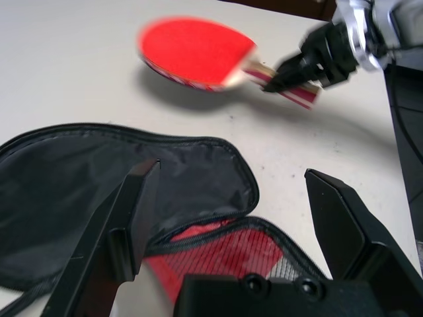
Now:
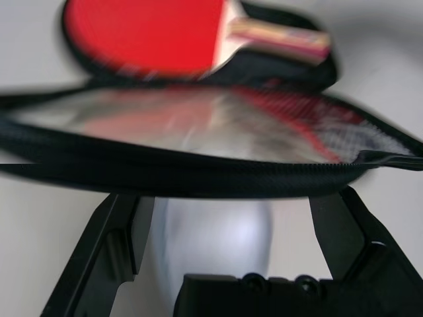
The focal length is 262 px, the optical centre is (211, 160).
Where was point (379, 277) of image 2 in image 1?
on the gripper
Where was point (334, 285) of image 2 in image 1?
on the gripper
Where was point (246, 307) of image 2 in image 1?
on the gripper
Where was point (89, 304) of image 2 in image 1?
on the gripper
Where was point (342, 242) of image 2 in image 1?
on the gripper
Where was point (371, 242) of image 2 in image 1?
on the gripper
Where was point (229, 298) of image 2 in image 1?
on the gripper
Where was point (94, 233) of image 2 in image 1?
on the gripper
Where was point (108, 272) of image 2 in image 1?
on the gripper
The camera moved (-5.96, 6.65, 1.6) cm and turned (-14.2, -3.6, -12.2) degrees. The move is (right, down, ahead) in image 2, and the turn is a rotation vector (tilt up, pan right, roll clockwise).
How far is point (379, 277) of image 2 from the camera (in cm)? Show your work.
Same point in image 1: it moves with the camera, so can't triangulate
Depth ≈ 7.9 cm
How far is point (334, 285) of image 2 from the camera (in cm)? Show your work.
Same point in image 1: it moves with the camera, so can't triangulate
Depth ≈ 6.1 cm
